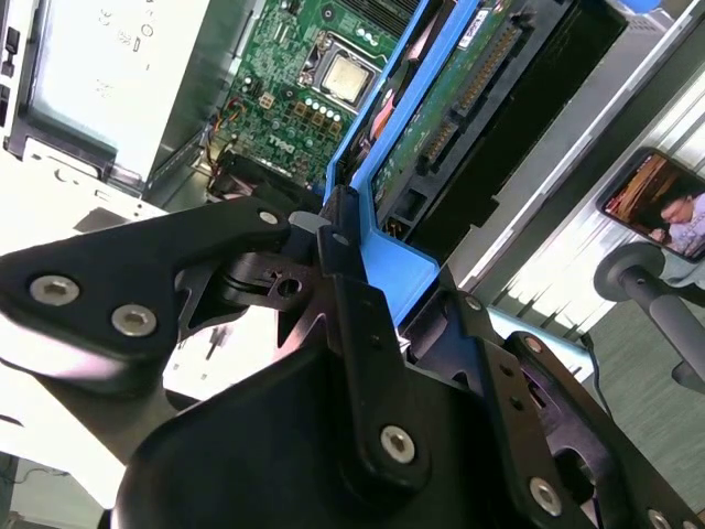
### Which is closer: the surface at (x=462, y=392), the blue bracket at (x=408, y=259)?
The surface at (x=462, y=392).

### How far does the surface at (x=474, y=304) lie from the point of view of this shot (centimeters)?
13.0 centimetres.

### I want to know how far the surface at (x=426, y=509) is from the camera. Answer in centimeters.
6.5 centimetres.

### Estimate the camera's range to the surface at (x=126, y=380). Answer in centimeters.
6.5 centimetres.

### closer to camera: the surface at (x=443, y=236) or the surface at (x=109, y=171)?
The surface at (x=443, y=236).

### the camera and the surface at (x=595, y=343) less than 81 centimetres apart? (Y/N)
N.

